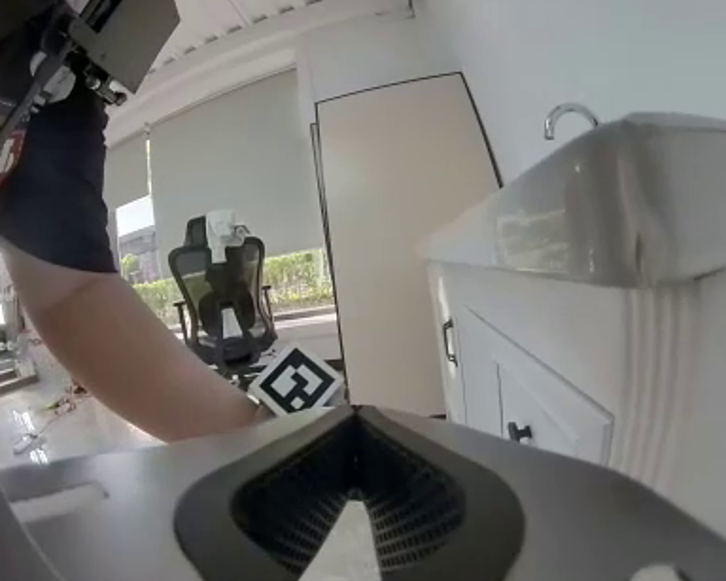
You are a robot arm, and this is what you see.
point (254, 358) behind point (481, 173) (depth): 0.30 metres.
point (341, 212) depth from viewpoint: 1.46 metres.
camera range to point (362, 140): 1.47 metres.
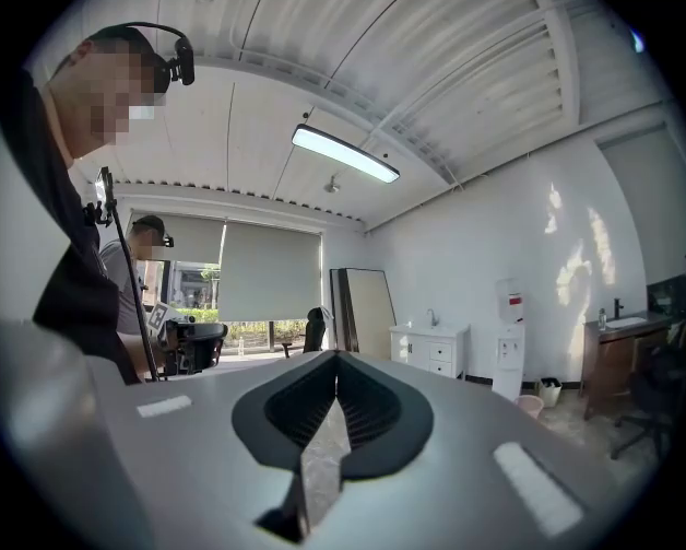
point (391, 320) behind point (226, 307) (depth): 0.73 metres.
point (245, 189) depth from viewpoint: 2.21 metres.
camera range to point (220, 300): 2.19 metres.
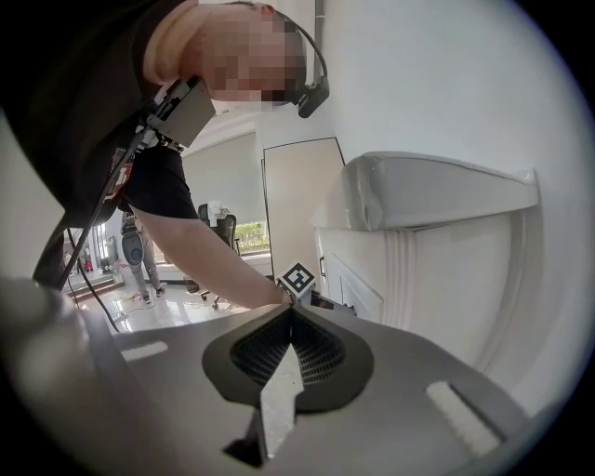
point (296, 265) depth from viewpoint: 0.29 metres.
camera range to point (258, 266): 2.11 metres.
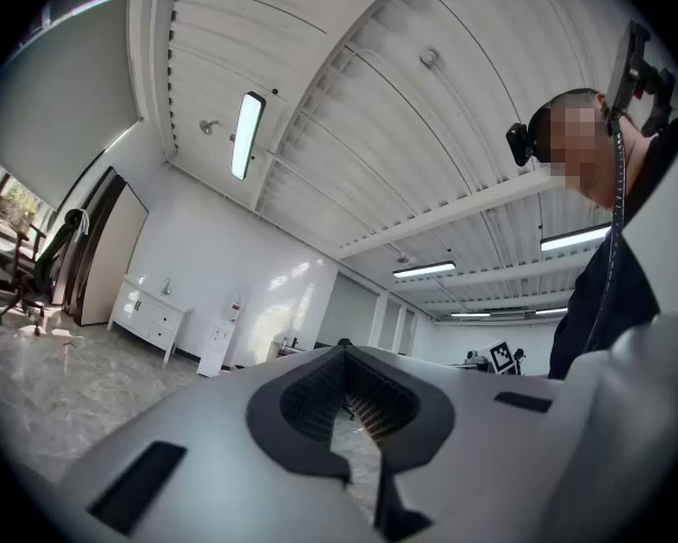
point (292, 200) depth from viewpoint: 2.65 metres.
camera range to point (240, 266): 2.80 metres.
